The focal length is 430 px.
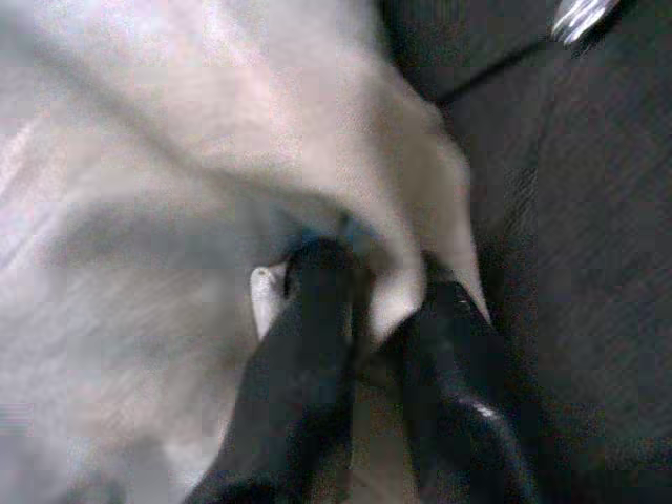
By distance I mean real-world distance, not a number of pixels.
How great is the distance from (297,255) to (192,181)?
2.4 cm

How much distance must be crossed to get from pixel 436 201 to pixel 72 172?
0.073m

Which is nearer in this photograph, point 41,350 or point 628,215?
point 41,350

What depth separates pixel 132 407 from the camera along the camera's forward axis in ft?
0.243

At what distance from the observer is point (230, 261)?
0.084 meters

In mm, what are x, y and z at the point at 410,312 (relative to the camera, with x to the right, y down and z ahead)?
(12, 11, 69)

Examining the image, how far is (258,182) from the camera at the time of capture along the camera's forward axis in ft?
0.267

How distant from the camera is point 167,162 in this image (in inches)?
3.17

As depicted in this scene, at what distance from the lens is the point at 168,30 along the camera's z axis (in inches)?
3.34

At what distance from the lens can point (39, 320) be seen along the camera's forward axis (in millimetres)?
72

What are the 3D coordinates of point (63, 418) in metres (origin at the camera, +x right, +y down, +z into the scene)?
(-0.047, 0.030, 0.073)

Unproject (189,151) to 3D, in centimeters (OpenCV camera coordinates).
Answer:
(-2.8, -1.8, 8.1)

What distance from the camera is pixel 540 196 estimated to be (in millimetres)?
103

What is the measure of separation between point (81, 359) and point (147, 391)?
1.2 cm

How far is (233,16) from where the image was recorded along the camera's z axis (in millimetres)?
86

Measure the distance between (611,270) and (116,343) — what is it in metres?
0.102

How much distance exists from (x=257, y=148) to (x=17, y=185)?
0.140 feet

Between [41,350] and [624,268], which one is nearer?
[41,350]

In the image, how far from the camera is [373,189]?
79 millimetres
